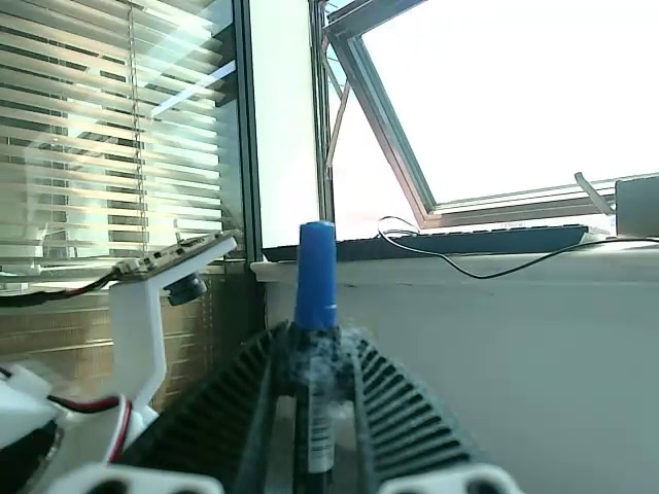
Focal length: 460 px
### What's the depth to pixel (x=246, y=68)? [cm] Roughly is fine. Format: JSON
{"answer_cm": 77}

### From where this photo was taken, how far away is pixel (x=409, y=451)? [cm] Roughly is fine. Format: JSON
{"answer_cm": 9}

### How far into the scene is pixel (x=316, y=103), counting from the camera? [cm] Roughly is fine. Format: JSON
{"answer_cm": 88}

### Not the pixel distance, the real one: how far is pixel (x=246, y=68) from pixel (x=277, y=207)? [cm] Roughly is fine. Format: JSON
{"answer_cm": 23}

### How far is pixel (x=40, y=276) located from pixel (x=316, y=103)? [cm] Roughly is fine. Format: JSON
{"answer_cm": 54}

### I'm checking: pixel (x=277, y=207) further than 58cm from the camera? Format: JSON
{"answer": true}

